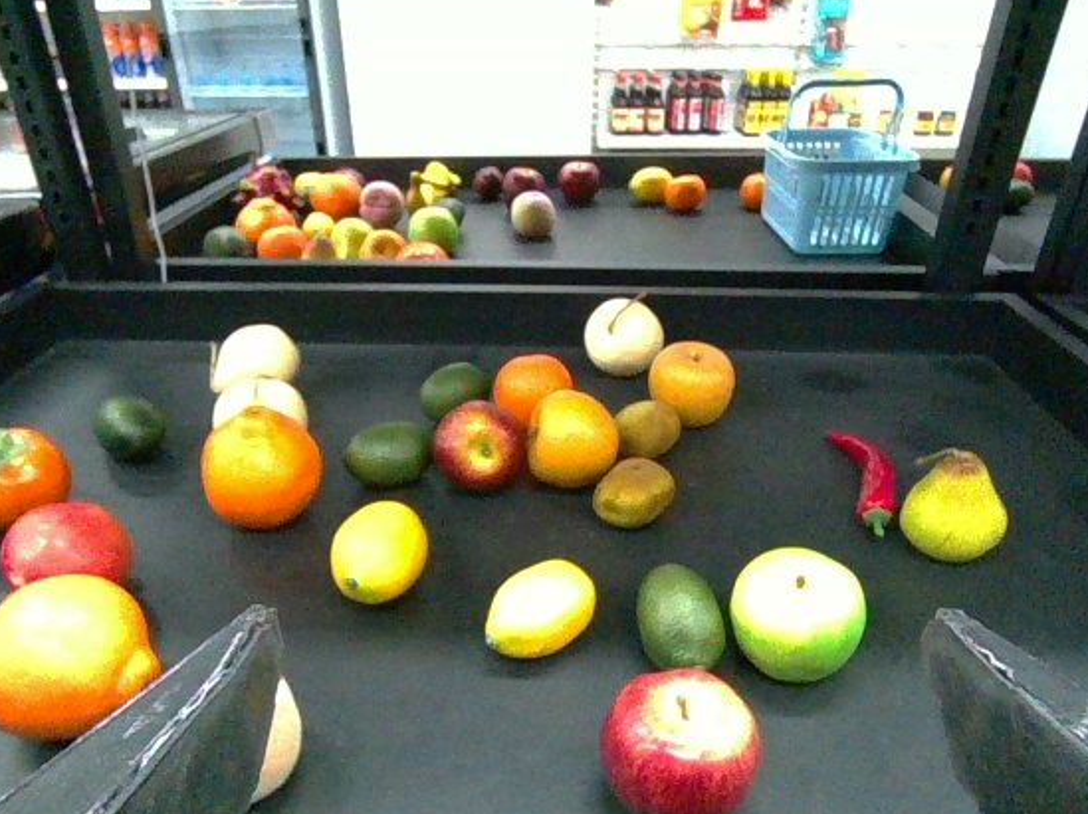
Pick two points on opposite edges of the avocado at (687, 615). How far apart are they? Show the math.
Physical size ≈ 5.7 cm
Edge pixels: (637, 615), (722, 615)
Size in the image = 722 − 637 = 85 px
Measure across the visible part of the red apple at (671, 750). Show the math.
Physical size ≈ 8.3 cm
Edge pixels: (601, 750), (760, 750)
Size in the image = 760 − 601 = 159 px
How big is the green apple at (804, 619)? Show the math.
Physical size ≈ 8.8 cm
Edge pixels: (733, 584), (859, 646)
Size in the image = √((859 − 733)² + (646 − 584)²) = 140 px
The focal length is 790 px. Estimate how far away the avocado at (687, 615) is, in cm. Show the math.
Depth = focal length × physical size / size in the image = 790 × 5.7 / 85 = 53.0 cm
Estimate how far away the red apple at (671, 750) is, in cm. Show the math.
Depth = focal length × physical size / size in the image = 790 × 8.3 / 159 = 41.2 cm
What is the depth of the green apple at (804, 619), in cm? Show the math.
Depth = focal length × physical size / size in the image = 790 × 8.8 / 140 = 49.7 cm
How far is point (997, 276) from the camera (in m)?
1.044
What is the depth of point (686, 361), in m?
0.816
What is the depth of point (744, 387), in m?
0.899
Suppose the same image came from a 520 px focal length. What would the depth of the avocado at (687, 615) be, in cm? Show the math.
Depth = focal length × physical size / size in the image = 520 × 5.7 / 85 = 34.9 cm
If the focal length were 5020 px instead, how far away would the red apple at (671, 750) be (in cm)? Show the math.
Depth = focal length × physical size / size in the image = 5020 × 8.3 / 159 = 262.1 cm
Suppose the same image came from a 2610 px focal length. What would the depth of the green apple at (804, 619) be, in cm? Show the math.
Depth = focal length × physical size / size in the image = 2610 × 8.8 / 140 = 164.1 cm
